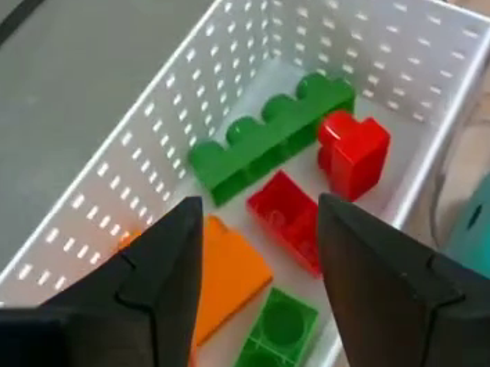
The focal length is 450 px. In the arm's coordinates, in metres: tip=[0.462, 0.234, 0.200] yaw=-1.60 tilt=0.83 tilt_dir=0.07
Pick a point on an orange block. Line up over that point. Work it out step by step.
Orange block: at (238, 274)
Going straight down, the gripper lands at: (273, 300)
Offset right in the picture: about -0.020 m
Offset up in the picture: about 0.015 m
Picture right, in the arm's axes = (cos(yaw), sin(yaw)) = (cos(-1.60), sin(-1.60)) = (-0.029, -1.000)
Picture up, in the arm's axes = (-sin(yaw), cos(yaw)) = (1.000, -0.029)
Move = offset right * picture right + offset up * picture up = -0.020 * (-0.029, -1.000) + 0.015 * (1.000, -0.029) = (0.016, 0.020) m
New position = tip + move = (0.462, 0.234) + (0.016, 0.020) = (0.478, 0.254) m
Distance to move = sqrt(0.016^2 + 0.020^2) = 0.026 m
Lined up before moving (within 0.02 m)? 0.026 >= 0.02, so no
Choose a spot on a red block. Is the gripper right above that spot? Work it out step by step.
Red block: at (355, 141)
Going straight down, the gripper lands at: (273, 300)
Offset right in the picture: about 0.054 m
Offset up in the picture: about 0.086 m
Picture right, in the arm's axes = (cos(yaw), sin(yaw)) = (cos(-1.60), sin(-1.60)) = (-0.029, -1.000)
Picture up, in the arm's axes = (-sin(yaw), cos(yaw)) = (1.000, -0.029)
Move = offset right * picture right + offset up * picture up = 0.054 * (-0.029, -1.000) + 0.086 * (1.000, -0.029) = (0.084, -0.056) m
New position = tip + move = (0.462, 0.234) + (0.084, -0.056) = (0.546, 0.178) m
Distance to move = sqrt(0.084^2 + (-0.056)^2) = 0.101 m
Lined up (within 0.02 m)? 0.101 >= 0.02, so no
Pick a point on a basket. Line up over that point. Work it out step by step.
Basket: at (306, 17)
Going straight down, the gripper lands at: (273, 300)
Offset right in the picture: about 0.033 m
Offset up in the picture: about 0.181 m
Picture right, in the arm's axes = (cos(yaw), sin(yaw)) = (cos(-1.60), sin(-1.60)) = (-0.029, -1.000)
Picture up, in the arm's axes = (-sin(yaw), cos(yaw)) = (1.000, -0.029)
Move = offset right * picture right + offset up * picture up = 0.033 * (-0.029, -1.000) + 0.181 * (1.000, -0.029) = (0.180, -0.038) m
New position = tip + move = (0.462, 0.234) + (0.180, -0.038) = (0.642, 0.196) m
Distance to move = sqrt(0.180^2 + (-0.038)^2) = 0.184 m
Lined up before moving (within 0.02 m)? 0.184 >= 0.02, so no
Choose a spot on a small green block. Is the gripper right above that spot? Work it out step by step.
Small green block: at (266, 143)
Going straight down, the gripper lands at: (273, 300)
Offset right in the picture: about 0.000 m
Offset up in the picture: about 0.102 m
Picture right, in the arm's axes = (cos(yaw), sin(yaw)) = (cos(-1.60), sin(-1.60)) = (-0.029, -1.000)
Picture up, in the arm's axes = (-sin(yaw), cos(yaw)) = (1.000, -0.029)
Move = offset right * picture right + offset up * picture up = 0.000 * (-0.029, -1.000) + 0.102 * (1.000, -0.029) = (0.102, -0.003) m
New position = tip + move = (0.462, 0.234) + (0.102, -0.003) = (0.564, 0.231) m
Distance to move = sqrt(0.102^2 + (-0.003)^2) = 0.102 m
Lined up (within 0.02 m)? 0.102 >= 0.02, so no
